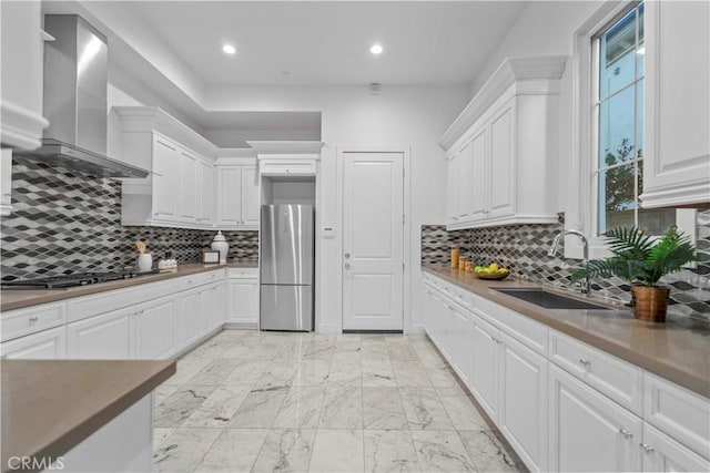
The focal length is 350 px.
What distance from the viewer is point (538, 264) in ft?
9.29

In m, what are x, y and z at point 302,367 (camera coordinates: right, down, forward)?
(-0.51, 1.26, 3.38)

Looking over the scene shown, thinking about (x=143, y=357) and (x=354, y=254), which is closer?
(x=143, y=357)

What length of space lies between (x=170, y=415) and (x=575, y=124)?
3455mm

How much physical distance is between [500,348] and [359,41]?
3.20 m

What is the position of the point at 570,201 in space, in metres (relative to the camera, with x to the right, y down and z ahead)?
(1.51, -0.25, 2.46)

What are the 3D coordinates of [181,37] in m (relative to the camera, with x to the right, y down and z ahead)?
(-1.75, -2.02, 3.56)

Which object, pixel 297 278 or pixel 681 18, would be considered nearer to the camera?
pixel 681 18

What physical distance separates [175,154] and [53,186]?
140 cm

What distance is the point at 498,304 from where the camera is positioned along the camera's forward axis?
2.11 m

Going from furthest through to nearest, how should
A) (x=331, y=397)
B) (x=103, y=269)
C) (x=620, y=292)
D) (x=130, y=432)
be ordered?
(x=103, y=269) > (x=331, y=397) > (x=620, y=292) > (x=130, y=432)

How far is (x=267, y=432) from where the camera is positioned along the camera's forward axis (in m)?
2.23

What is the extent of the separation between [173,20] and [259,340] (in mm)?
3466

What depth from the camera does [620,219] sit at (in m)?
2.15

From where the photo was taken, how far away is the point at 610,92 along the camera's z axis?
7.46 feet

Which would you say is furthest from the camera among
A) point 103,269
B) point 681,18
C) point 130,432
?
point 103,269

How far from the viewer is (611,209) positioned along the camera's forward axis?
7.35ft

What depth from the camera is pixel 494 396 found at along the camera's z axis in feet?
7.13

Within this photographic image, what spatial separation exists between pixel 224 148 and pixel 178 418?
3695 mm

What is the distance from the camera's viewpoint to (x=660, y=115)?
1.25 m

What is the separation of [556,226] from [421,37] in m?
2.32

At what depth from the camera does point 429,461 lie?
1952 millimetres

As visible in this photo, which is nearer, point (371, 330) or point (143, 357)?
point (143, 357)
